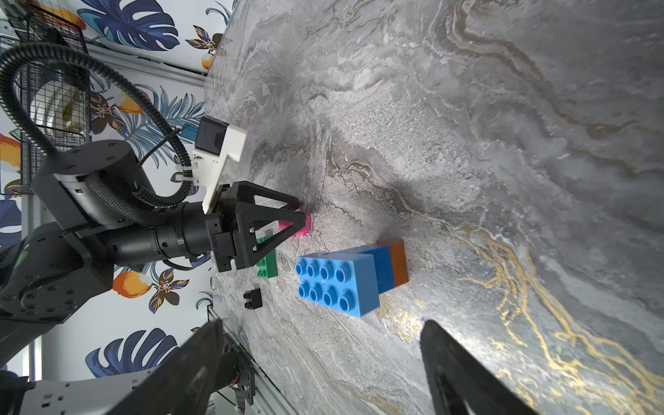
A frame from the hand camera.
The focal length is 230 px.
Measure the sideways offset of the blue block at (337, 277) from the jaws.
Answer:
0.3 in to the right
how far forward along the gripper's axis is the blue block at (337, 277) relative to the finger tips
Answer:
approximately 1.9 in
